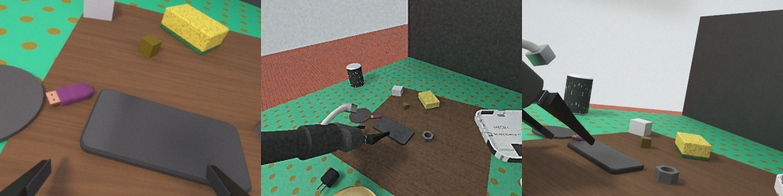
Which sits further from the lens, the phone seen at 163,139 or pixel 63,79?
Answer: pixel 63,79
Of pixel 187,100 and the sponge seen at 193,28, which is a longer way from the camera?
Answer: sponge seen at 193,28
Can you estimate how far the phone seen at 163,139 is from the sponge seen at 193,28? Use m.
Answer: 0.187
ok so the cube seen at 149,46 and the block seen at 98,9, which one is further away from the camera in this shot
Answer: block
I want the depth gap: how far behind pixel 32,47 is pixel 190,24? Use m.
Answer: 0.055
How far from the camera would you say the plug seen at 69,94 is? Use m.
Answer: 0.174
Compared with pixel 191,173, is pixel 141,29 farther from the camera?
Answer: yes
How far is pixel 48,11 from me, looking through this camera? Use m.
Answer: 0.285
